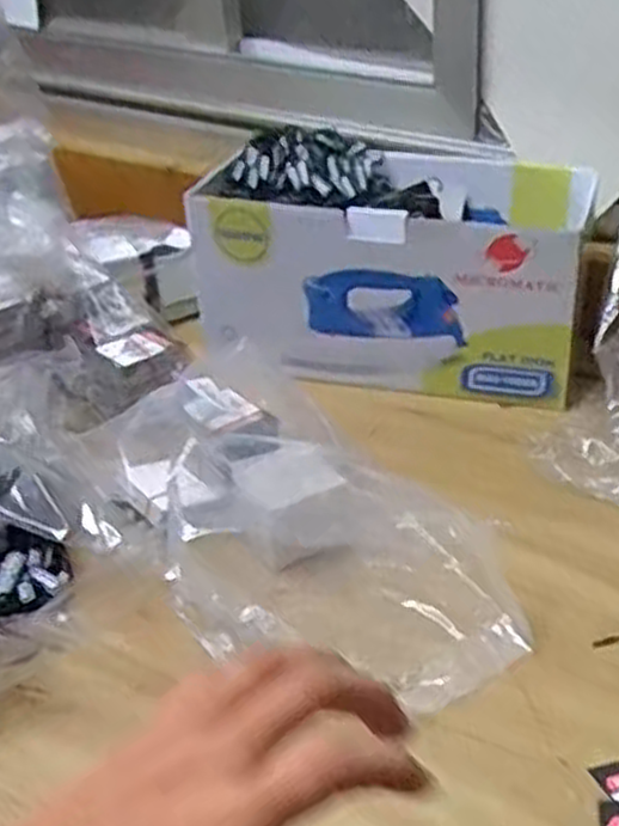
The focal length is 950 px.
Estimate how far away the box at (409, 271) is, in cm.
69.9
